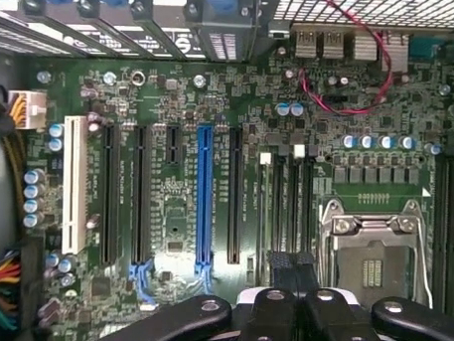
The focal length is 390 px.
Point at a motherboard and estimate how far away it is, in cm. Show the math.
Location: (215, 168)
Endpoints: (29, 206), (439, 171)
Size in pixels = √((439 − 29)² + (206 − 171)²) = 411 px
Actual size ≈ 27.4 cm
Distance from the camera = focal length × actual size / size in pixels = 390 × 27.4 / 411 = 26.0 cm
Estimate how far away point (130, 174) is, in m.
0.259
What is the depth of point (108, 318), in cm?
25.8
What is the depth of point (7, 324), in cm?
22.5
